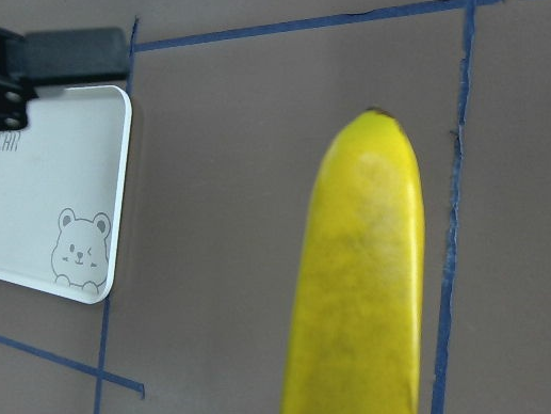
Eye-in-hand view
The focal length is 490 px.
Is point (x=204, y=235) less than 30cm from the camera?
No.

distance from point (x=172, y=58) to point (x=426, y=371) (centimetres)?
Approximately 43.2cm.

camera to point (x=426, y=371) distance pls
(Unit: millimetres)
Approximately 401mm.

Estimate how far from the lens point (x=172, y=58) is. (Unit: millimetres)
Approximately 579mm.

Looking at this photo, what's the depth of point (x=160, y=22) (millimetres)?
Approximately 593mm.

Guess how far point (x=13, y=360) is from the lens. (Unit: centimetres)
Approximately 69.8cm.

